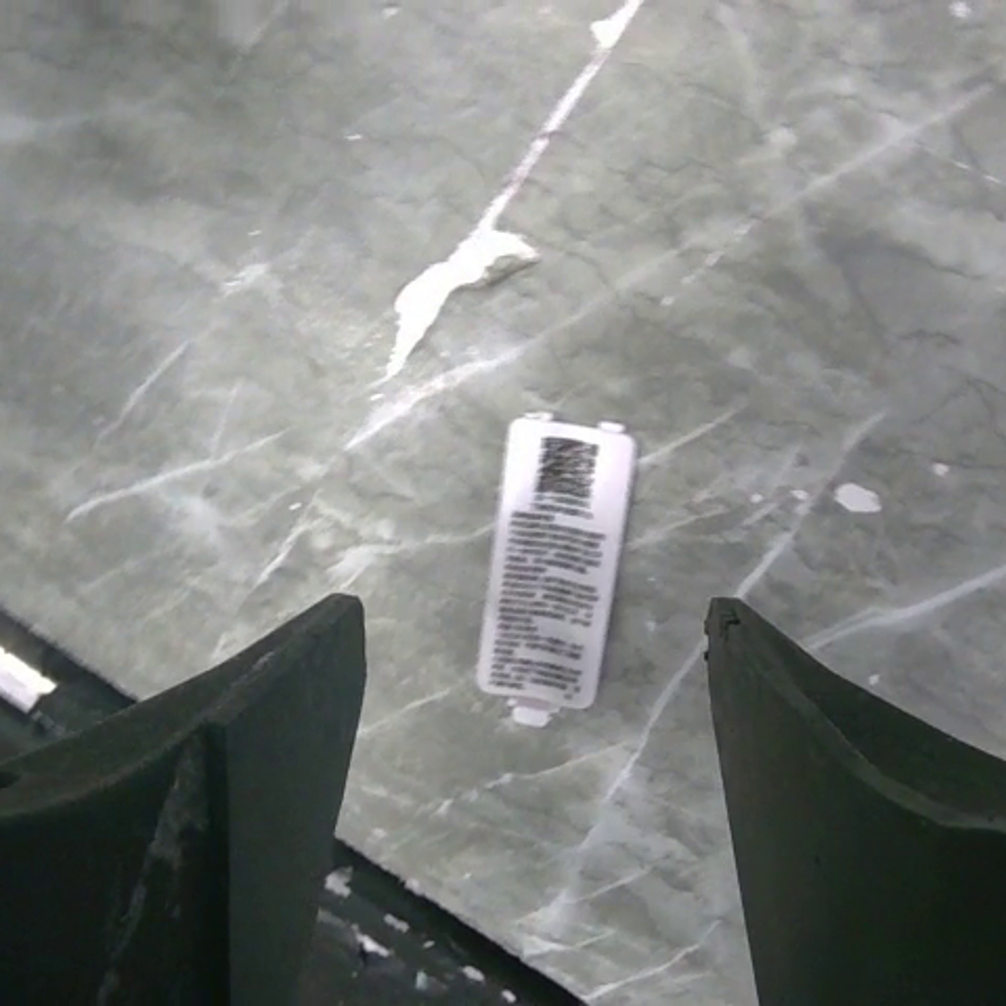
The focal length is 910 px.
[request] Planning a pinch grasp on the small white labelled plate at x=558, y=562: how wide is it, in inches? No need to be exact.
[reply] 1 inch
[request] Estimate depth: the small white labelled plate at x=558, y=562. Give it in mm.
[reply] About 181 millimeters.
